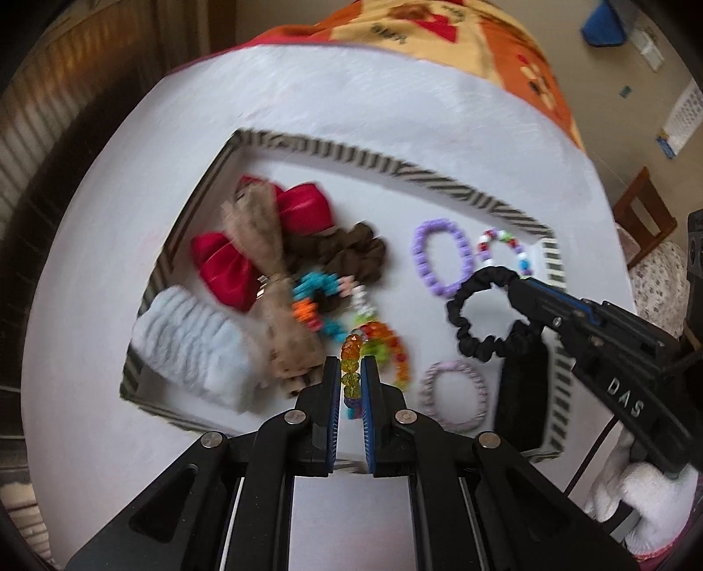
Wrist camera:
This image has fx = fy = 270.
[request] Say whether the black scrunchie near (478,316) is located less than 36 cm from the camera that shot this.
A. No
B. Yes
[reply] B.
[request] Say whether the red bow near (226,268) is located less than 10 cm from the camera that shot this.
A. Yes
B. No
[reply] B.
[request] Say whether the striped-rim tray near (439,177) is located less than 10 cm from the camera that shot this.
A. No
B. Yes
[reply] A.
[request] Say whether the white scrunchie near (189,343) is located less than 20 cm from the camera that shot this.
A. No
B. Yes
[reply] B.
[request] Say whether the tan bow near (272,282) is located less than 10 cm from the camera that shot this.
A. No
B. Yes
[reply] A.
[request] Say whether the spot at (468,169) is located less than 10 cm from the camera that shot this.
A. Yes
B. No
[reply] B.
